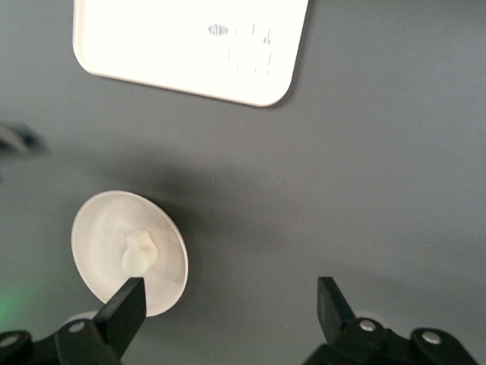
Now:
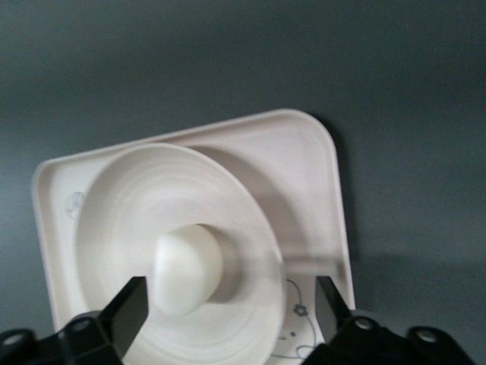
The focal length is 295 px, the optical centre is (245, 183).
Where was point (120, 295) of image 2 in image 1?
on the gripper
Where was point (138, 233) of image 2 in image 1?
out of view
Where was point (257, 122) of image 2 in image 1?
out of view
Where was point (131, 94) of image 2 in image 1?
out of view
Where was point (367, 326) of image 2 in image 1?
on the gripper
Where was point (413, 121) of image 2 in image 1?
out of view
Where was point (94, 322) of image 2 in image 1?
on the gripper
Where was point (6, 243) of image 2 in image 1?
out of view
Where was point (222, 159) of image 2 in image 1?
out of view
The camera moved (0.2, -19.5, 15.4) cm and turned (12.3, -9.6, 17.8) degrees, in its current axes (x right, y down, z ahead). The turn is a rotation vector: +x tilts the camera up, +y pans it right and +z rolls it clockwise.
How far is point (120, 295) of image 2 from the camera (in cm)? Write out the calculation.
Match in image 1: it moves with the camera, so can't triangulate
Depth ≈ 13.1 cm
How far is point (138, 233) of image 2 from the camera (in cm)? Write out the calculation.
Match in image 1: out of view, so can't triangulate
Depth ≈ 26.9 cm
